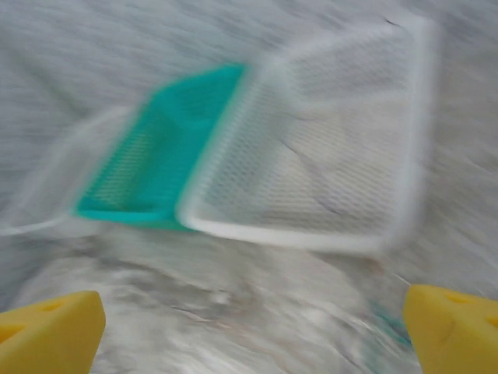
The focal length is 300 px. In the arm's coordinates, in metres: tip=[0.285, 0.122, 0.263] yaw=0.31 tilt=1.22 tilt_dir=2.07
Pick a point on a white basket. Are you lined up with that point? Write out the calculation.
White basket: at (312, 163)
Where the gripper would land, going straight down: below the image
Gap right in the image ≈ -0.020 m
Gap up in the image ≈ 0.297 m
Image right, in the arm's axes = (cos(yaw), sin(yaw)) = (cos(0.31), sin(0.31)) = (0.952, 0.305)
Image up, in the arm's axes = (-sin(yaw), cos(yaw)) = (-0.305, 0.952)
Move = gap right * image right + gap up * image up = -0.020 * (0.952, 0.305) + 0.297 * (-0.305, 0.952) = (-0.110, 0.277) m
Target = tip + move = (0.285, 0.122) + (-0.110, 0.277) = (0.175, 0.399) m
Distance to move = sqrt((-0.110)^2 + 0.277^2) = 0.298 m
Lined up (within 0.02 m)? 0.298 >= 0.02, so no
